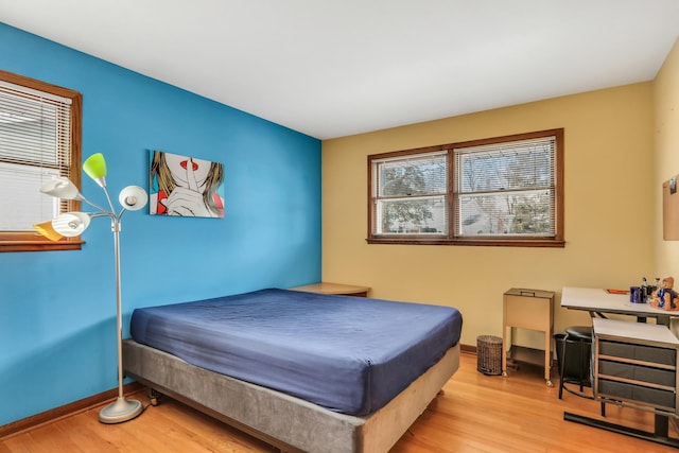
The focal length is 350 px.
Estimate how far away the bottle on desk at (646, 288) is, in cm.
250.4
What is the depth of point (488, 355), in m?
3.307
